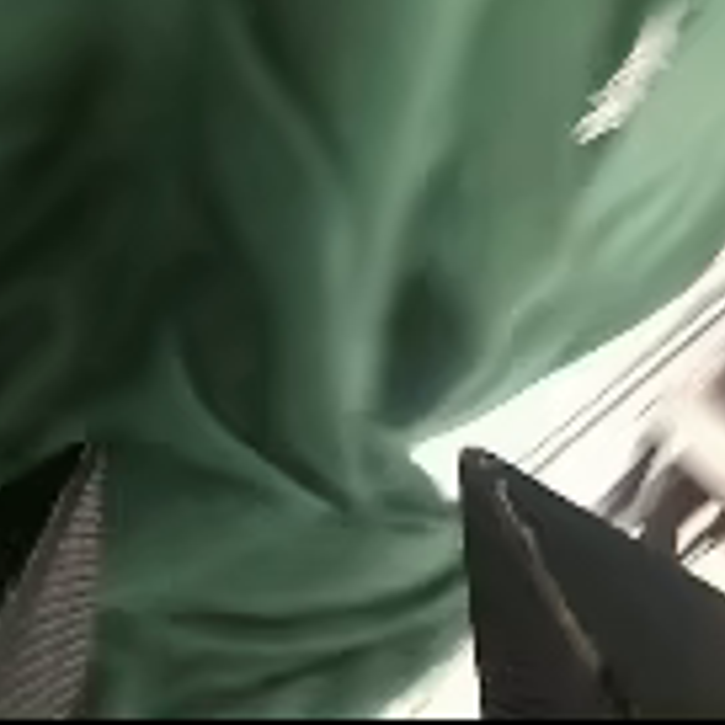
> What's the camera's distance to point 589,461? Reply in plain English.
From where the picture was taken, point 589,461 is about 0.577 meters away.
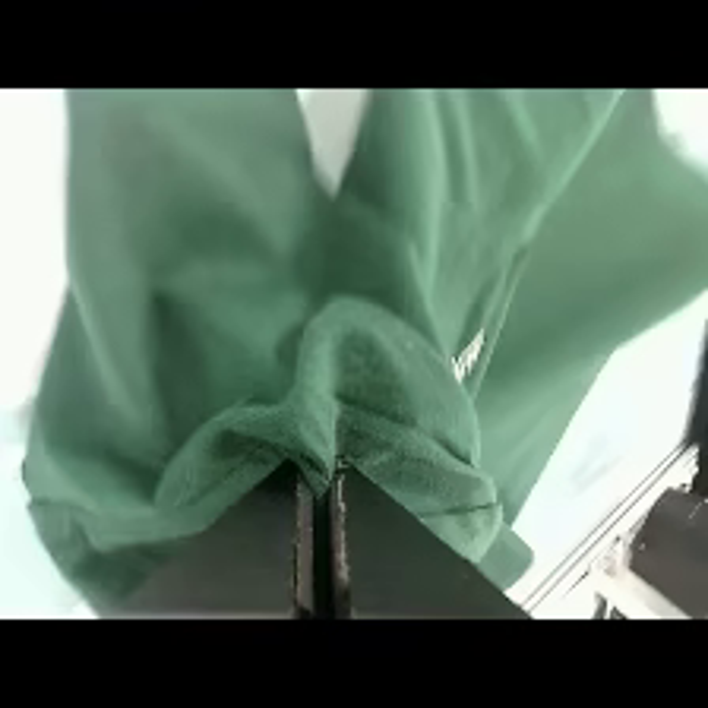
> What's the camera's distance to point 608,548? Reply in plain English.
From where the picture was taken, point 608,548 is about 0.633 meters away.
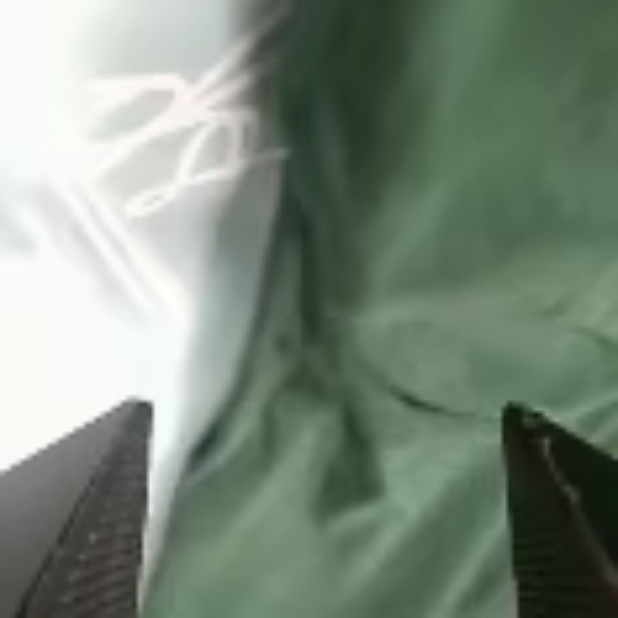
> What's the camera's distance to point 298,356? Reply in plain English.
From where the picture was taken, point 298,356 is about 0.237 meters away.
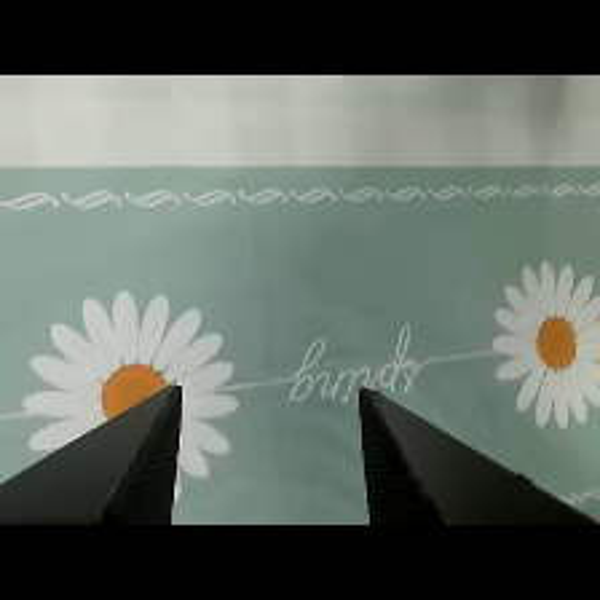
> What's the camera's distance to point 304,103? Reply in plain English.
From where the picture was taken, point 304,103 is about 0.416 meters away.
